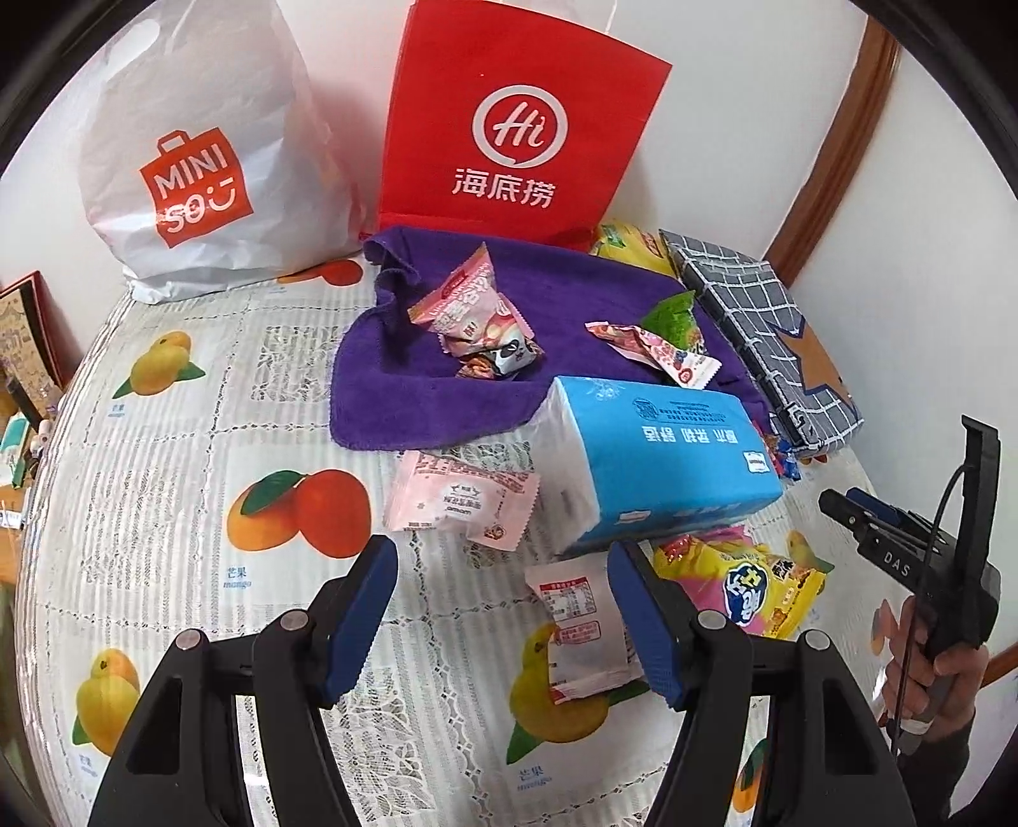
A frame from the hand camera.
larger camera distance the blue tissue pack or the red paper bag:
the red paper bag
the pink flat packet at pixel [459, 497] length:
8 cm
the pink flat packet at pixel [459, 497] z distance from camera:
20 cm
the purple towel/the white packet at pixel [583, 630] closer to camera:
the white packet
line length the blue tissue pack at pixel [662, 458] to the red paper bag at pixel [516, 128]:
30 cm
